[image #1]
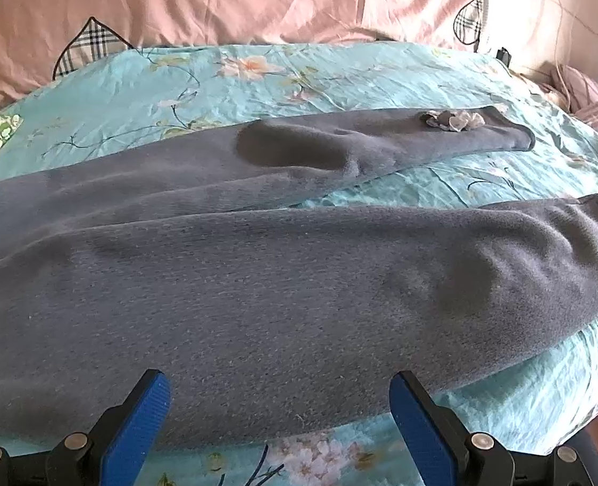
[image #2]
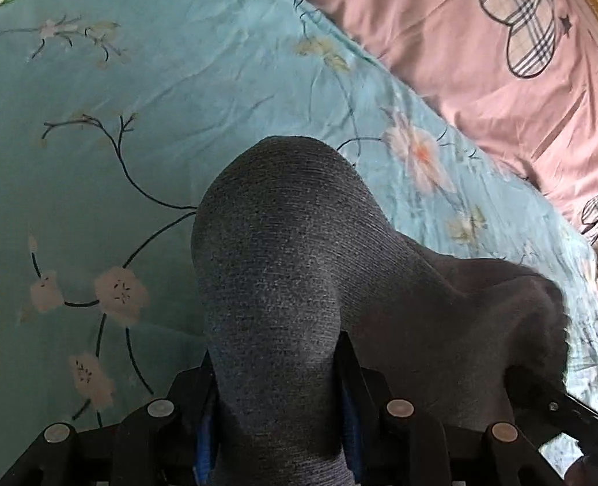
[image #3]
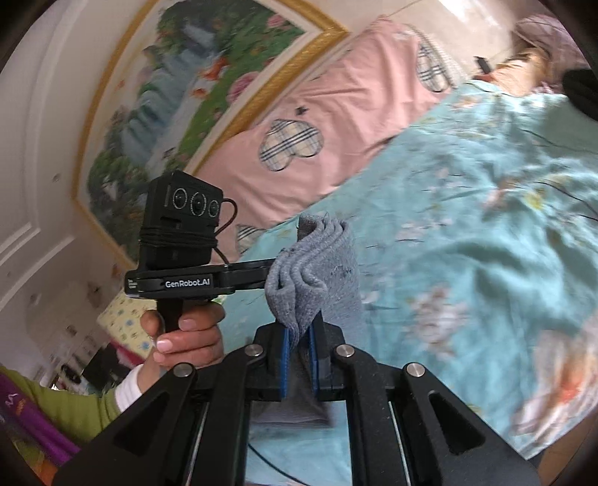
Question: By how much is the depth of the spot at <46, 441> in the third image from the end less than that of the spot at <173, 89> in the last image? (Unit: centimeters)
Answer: 71.3 cm

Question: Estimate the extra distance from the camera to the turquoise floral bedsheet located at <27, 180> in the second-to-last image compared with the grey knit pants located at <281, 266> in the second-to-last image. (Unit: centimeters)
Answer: 4.8 cm

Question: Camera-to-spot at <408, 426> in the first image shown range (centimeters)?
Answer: 8.9 cm

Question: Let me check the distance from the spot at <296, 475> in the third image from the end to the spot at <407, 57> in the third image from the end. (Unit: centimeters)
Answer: 72.4 cm

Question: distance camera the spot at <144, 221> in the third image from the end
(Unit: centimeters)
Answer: 19.5 cm

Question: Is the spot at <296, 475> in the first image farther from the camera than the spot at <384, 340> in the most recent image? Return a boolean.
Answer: false

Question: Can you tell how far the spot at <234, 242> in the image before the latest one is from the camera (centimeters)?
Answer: 10.1 cm

